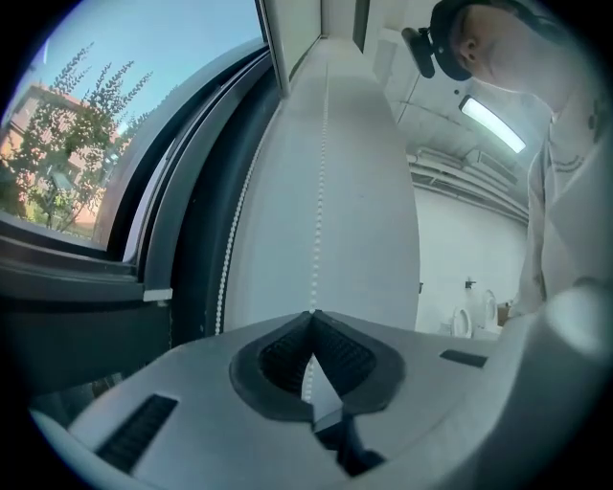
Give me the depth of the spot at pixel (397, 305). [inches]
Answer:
5.4 in.
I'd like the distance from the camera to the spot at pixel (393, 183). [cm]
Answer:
16.5 cm.
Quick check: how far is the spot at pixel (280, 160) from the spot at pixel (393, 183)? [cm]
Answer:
15.8 cm.
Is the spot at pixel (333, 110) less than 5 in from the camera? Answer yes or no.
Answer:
No.
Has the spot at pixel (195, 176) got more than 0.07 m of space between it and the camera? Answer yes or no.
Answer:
Yes.
